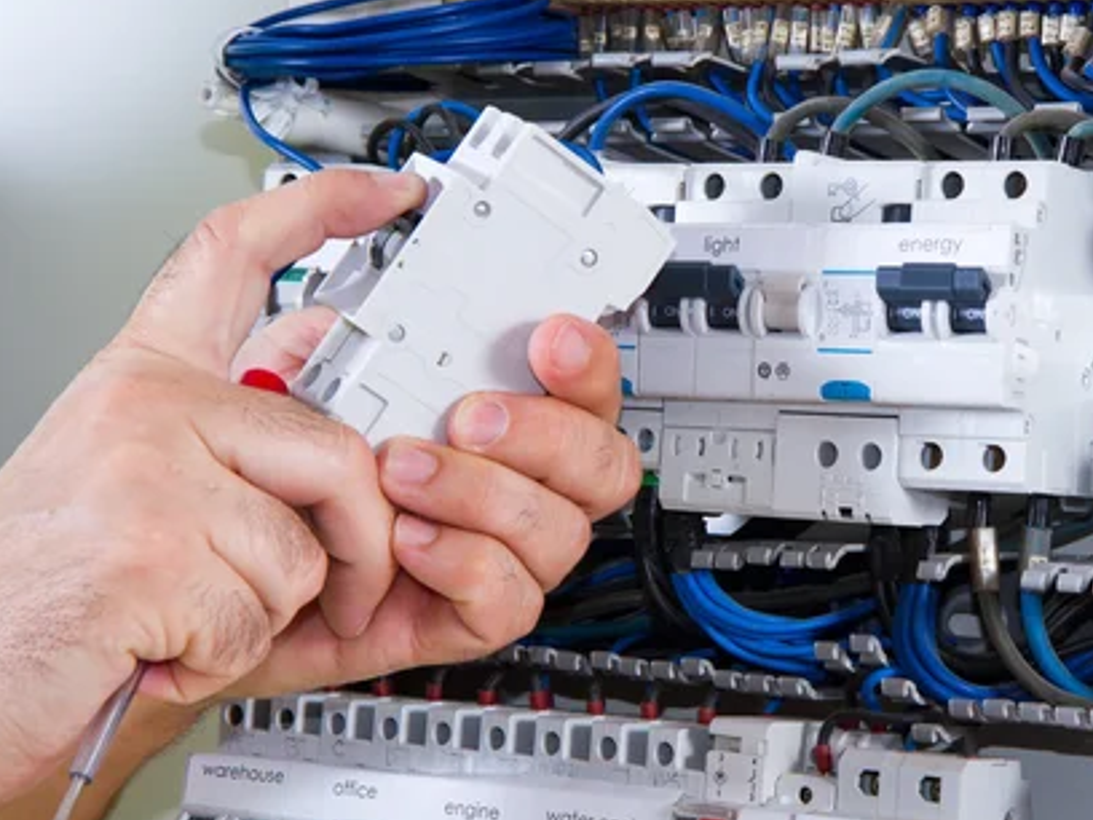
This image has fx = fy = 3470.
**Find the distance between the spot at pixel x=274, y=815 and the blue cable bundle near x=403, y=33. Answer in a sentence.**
Between the spot at pixel x=274, y=815 and the blue cable bundle near x=403, y=33, the distance is 8.8 inches.

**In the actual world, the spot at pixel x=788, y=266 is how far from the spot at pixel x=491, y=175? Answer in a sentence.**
In the real scene, the spot at pixel x=788, y=266 and the spot at pixel x=491, y=175 are separated by 4.2 inches, point to point.

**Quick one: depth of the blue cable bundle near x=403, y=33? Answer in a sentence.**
The blue cable bundle near x=403, y=33 lies at roughly 38.6 inches from the camera.

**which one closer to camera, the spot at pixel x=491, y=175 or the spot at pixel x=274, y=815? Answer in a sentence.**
In the depth comparison of the spot at pixel x=491, y=175 and the spot at pixel x=274, y=815, the closer one is the spot at pixel x=491, y=175.

